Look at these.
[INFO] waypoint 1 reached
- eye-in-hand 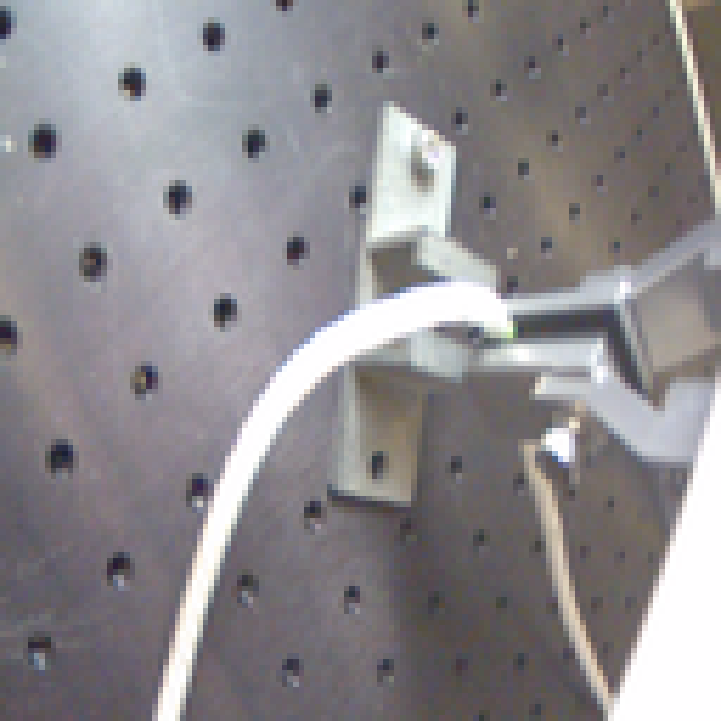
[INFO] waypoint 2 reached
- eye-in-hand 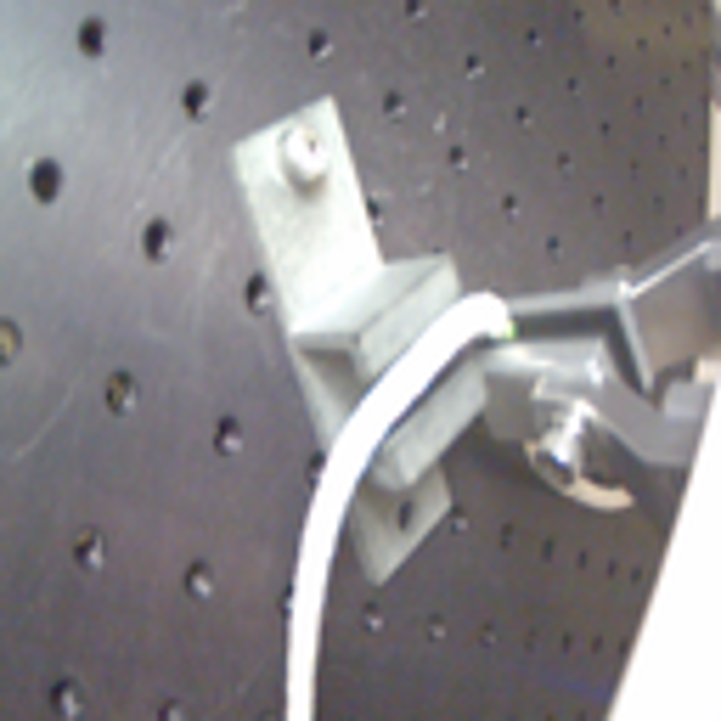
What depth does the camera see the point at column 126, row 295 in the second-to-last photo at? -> Close to 129 millimetres.
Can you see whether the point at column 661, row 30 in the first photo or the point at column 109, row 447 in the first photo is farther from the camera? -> The point at column 661, row 30 in the first photo, I'd say.
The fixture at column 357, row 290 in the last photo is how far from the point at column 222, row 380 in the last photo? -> Straight line: 34 millimetres.
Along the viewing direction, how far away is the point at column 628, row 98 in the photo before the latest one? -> Approximately 263 millimetres.
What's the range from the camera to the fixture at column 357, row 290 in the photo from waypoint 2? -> It's 133 millimetres away.
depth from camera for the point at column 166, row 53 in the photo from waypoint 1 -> It's about 132 millimetres away.
